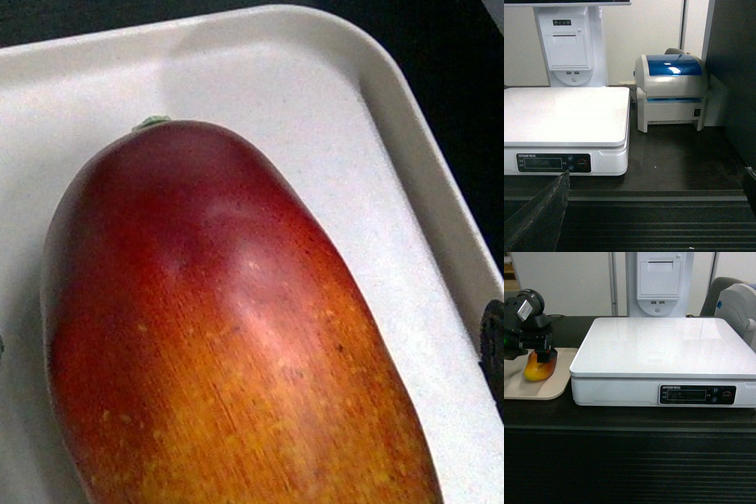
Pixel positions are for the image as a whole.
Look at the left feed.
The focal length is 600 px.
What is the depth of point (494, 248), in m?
0.161
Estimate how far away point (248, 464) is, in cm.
8.3
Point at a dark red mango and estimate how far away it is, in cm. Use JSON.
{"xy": [230, 338], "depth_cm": 8.9}
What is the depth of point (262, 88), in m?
0.180
